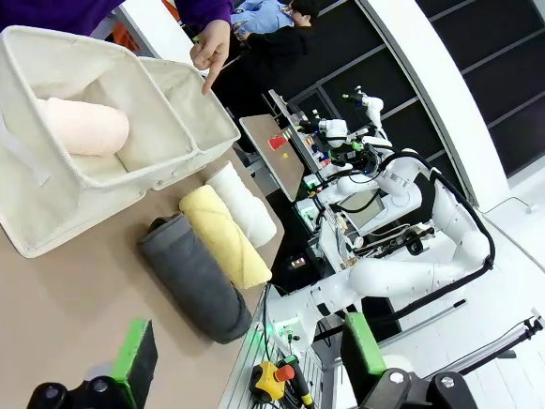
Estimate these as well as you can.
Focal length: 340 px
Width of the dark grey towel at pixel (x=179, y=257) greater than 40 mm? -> Yes.
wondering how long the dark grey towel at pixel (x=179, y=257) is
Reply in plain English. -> close to 217 mm
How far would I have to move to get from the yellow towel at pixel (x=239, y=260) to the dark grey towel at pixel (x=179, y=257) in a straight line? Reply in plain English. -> Around 181 mm, point to point.
